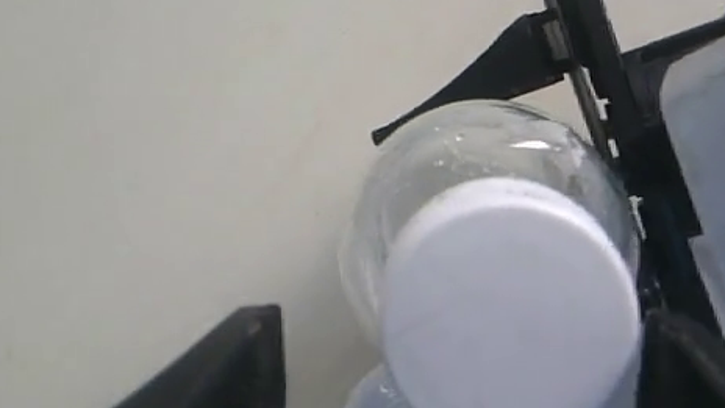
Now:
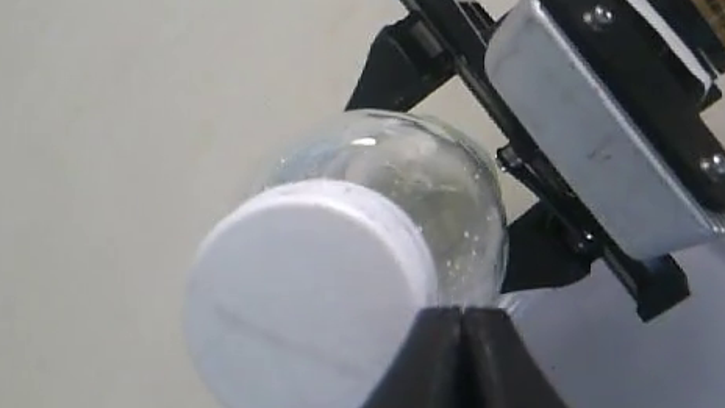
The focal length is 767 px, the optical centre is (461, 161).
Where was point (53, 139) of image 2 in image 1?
[117, 8]
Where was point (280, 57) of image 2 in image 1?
[370, 2]
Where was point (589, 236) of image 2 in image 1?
[657, 285]
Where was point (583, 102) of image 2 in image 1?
out of view
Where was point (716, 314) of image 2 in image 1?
out of view
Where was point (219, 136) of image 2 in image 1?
[286, 60]
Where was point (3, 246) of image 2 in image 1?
[35, 97]
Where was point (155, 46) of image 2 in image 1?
out of view
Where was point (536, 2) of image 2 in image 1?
out of view
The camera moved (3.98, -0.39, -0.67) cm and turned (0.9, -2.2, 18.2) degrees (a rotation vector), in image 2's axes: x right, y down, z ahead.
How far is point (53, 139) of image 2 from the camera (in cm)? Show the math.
Match in image 1: (117, 8)
Lens distortion: small
Without the rotation = (117, 8) rotated by (-0.9, 2.2, -18.2) degrees = (124, 131)
Parallax in x = 124 − 53 = 71 px
Pixels from centre = 124 − 461 = -337 px
Depth = (focal length × move right − pixels from centre × move ahead) ÷ parallax = (767 × 3.98 − (-337) × (-0.67)) ÷ 71 = (3052.66 − 225.79) ÷ 71 = 2826.87 ÷ 71 = 39.8 cm
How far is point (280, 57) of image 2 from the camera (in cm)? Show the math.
Match in image 1: (370, 2)
Lens distortion: small
Without the rotation = (370, 2) rotated by (-0.9, 2.2, -18.2) degrees = (357, 47)
Parallax in x = 357 − 280 = 77 px
Pixels from centre = 357 − 461 = -104 px
Depth = (focal length × move right − pixels from centre × move ahead) ÷ parallax = (767 × 3.98 − (-104) × (-0.67)) ÷ 77 = (3052.66 − 69.68) ÷ 77 = 2982.98 ÷ 77 = 38.7 cm
